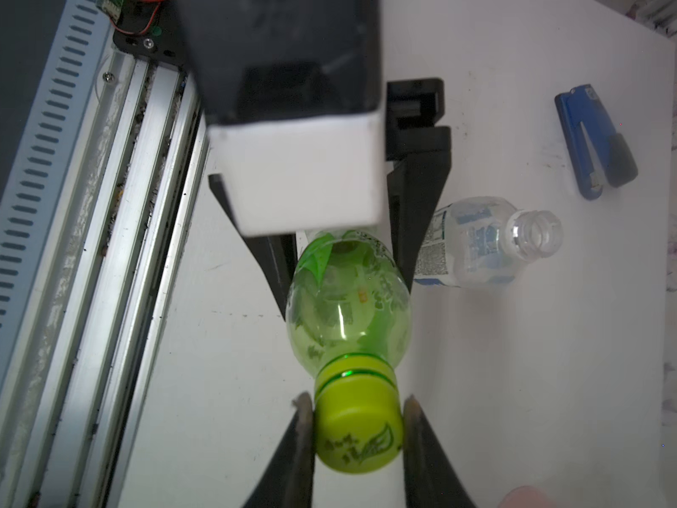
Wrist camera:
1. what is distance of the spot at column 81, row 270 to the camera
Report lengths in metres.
0.290 metres from the camera.
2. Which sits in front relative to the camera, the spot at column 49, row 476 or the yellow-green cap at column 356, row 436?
Should be the yellow-green cap at column 356, row 436.
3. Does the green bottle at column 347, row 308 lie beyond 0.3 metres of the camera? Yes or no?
no
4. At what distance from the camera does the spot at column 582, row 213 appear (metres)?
It's about 0.405 metres away.
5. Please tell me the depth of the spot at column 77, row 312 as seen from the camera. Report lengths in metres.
I'd estimate 0.287 metres.
